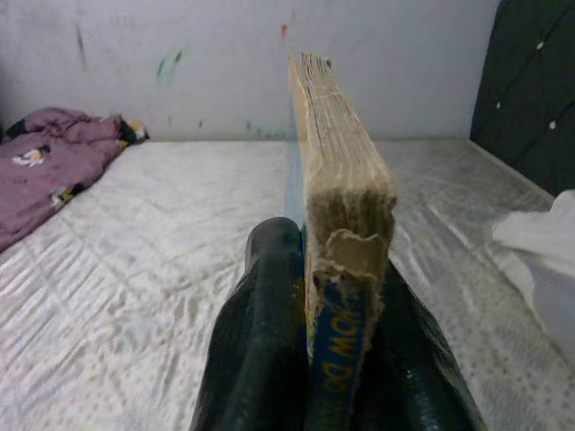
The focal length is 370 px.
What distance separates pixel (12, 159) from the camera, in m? 1.141
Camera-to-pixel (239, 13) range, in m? 1.229
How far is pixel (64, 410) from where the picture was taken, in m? 0.450
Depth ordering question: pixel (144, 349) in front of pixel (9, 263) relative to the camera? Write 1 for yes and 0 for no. 1
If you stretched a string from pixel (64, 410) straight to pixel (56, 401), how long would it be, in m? 0.021
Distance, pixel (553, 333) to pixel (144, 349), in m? 0.586
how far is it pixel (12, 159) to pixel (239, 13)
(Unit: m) 0.871
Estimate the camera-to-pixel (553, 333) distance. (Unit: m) 0.511
